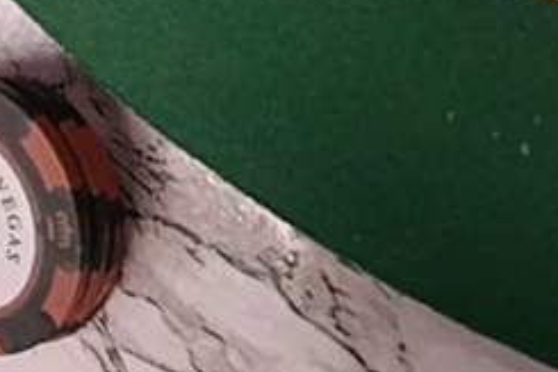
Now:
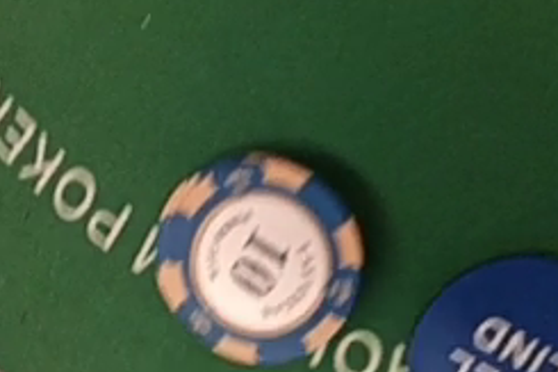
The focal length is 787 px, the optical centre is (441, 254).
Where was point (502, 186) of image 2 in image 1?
out of view
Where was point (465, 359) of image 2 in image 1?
out of view
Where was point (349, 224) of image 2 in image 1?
out of view
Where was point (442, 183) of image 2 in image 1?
out of view
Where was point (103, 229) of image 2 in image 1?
out of view
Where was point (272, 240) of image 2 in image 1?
out of view
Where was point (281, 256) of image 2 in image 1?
out of view
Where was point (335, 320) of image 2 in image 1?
out of view
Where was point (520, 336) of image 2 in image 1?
out of view
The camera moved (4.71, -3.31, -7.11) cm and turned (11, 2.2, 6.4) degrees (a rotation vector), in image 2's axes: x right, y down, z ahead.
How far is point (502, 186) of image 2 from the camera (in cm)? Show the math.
Match in image 1: out of view, so can't triangulate
Depth by eye ≈ 15.7 cm
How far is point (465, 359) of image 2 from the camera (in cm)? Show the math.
Match in image 1: out of view, so can't triangulate
Depth by eye ≈ 15.8 cm
